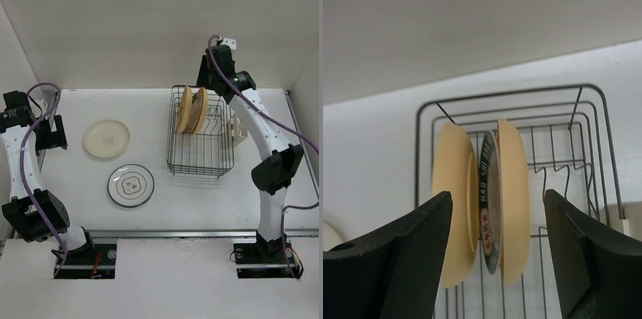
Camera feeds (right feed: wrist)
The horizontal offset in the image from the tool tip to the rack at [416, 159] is 14.8 centimeters to the left.
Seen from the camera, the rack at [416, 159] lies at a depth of 45.1 centimeters.
